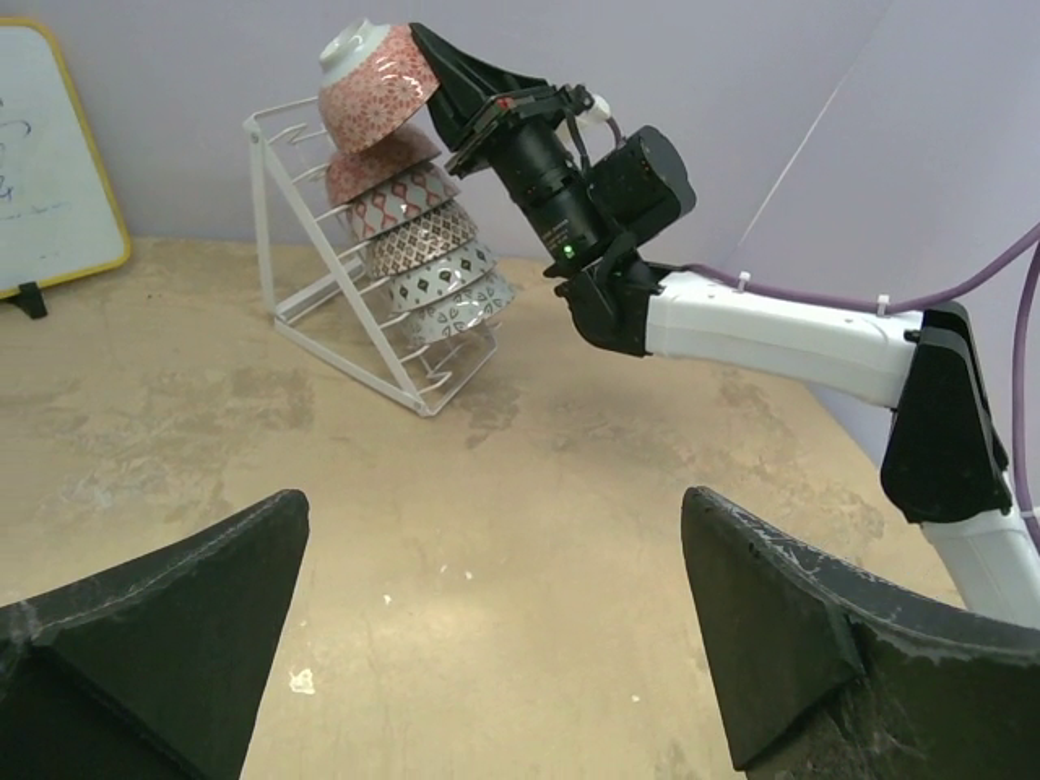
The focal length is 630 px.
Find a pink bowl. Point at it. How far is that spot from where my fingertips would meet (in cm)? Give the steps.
Where the fingertips would meet: pixel (493, 502), depth ≈ 14.8 cm
Pink bowl: pixel (392, 85), depth ≈ 44.3 cm
Ahead = object depth - fingertip depth = 44.3 - 14.8 = 29.5 cm
Right of the fingertips ≈ -8.8 cm
Down from the fingertips ≈ -24.4 cm
Total distance = √(ahead² + right² + down²) = √(29.5² + (-8.8)² + (-24.4)²) = 39.3 cm
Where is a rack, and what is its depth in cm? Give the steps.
Pixel: (439, 374)
Opposite edges: (250, 157), (447, 402)
Apparent size = √((447 - 250)² + (402 - 157)²) = 314 px
True size ≈ 28.9 cm
Distance from the camera = focal length × true size / apparent size = 630 × 28.9 / 314 = 58.0 cm
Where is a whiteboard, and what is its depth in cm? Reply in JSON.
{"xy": [62, 231], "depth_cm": 57.4}
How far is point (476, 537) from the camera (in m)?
0.557
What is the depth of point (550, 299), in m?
0.872
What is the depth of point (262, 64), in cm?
62.4
